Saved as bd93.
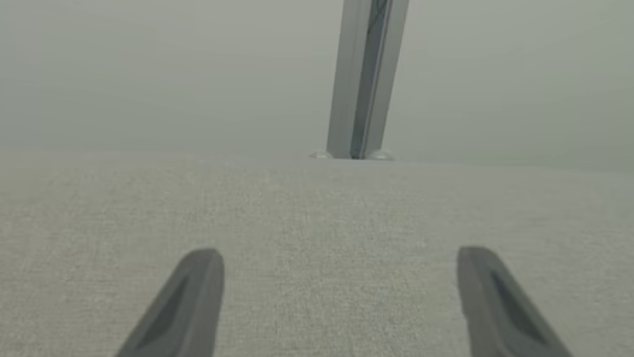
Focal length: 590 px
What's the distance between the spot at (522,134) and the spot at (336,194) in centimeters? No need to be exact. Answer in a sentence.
The straight-line distance between the spot at (522,134) and the spot at (336,194) is 47 centimetres.
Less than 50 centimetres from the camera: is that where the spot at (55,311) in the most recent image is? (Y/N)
Y
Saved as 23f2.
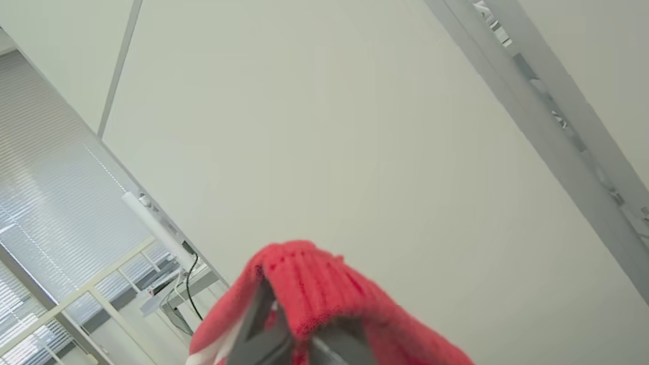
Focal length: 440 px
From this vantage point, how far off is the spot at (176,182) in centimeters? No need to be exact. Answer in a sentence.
From where the picture was taken, the spot at (176,182) is about 114 centimetres away.
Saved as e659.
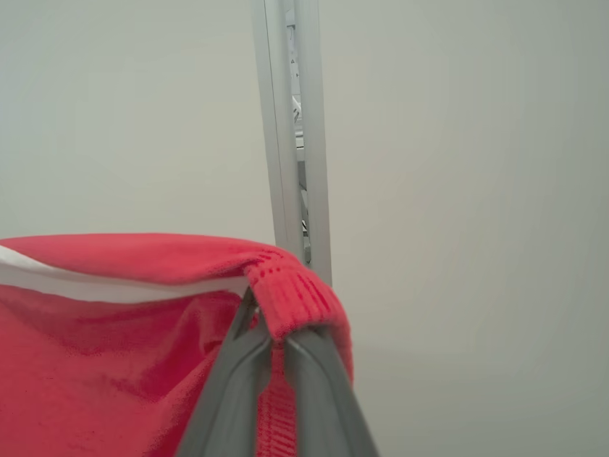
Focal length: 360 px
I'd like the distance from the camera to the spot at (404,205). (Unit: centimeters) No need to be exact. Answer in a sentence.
The spot at (404,205) lies at roughly 43 centimetres from the camera.
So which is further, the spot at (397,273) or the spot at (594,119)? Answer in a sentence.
In this photo, of the spot at (397,273) and the spot at (594,119), the more distant one is the spot at (397,273).
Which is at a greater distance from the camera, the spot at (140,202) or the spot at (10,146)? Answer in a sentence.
As for the spot at (140,202) and the spot at (10,146), the farther away is the spot at (10,146).
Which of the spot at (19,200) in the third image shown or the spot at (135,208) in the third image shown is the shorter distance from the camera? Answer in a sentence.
The spot at (19,200) in the third image shown and the spot at (135,208) in the third image shown differ in depth, and the closer of them is the spot at (135,208) in the third image shown.
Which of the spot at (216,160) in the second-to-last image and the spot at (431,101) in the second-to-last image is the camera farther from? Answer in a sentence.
Checking the spot at (216,160) in the second-to-last image against the spot at (431,101) in the second-to-last image, the farther from the camera turns out to be the spot at (216,160) in the second-to-last image.
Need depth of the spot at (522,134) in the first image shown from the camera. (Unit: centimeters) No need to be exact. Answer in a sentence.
The distance from the camera to the spot at (522,134) in the first image shown comes out to 77 centimetres.
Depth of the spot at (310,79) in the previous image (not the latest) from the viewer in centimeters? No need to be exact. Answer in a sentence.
The depth of the spot at (310,79) in the previous image (not the latest) is 74 centimetres.
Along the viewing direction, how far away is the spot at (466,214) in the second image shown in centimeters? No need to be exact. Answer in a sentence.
By my estimate, the spot at (466,214) in the second image shown is 71 centimetres from the camera.
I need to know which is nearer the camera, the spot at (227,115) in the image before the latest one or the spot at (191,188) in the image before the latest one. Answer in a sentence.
For the spot at (227,115) in the image before the latest one versus the spot at (191,188) in the image before the latest one, closer to the camera is the spot at (227,115) in the image before the latest one.
